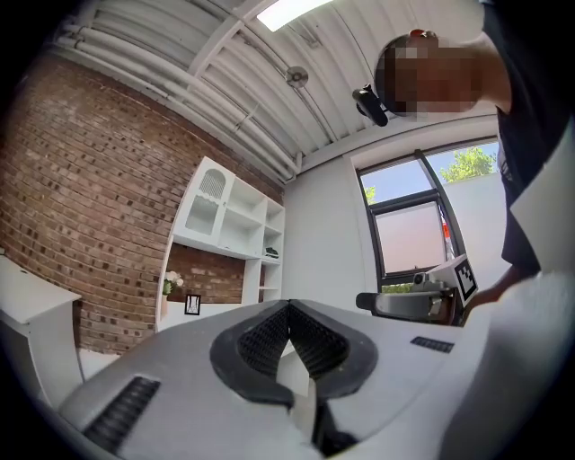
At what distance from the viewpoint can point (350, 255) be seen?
1.374 m

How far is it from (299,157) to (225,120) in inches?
49.63

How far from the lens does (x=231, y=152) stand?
1639 millimetres

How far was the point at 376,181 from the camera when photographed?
5.917 feet

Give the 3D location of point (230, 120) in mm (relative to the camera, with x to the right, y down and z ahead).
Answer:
(-708, -1269, 1270)

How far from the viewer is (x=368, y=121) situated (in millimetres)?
1526

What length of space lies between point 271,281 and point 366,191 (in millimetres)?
1814

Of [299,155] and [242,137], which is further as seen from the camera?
[299,155]

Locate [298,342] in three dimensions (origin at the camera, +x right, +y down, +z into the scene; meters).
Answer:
(0.006, 0.091, 0.090)

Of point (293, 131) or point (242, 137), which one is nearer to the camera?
point (242, 137)

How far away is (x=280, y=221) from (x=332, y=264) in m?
0.799

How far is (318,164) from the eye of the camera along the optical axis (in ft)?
7.043

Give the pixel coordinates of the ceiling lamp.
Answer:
[288, 11]

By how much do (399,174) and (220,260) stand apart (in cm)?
258.6

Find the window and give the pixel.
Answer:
[413,238]

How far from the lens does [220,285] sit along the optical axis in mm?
1178

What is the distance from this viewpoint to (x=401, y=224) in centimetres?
146.2

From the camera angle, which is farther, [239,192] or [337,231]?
[337,231]

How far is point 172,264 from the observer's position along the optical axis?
34.88 inches
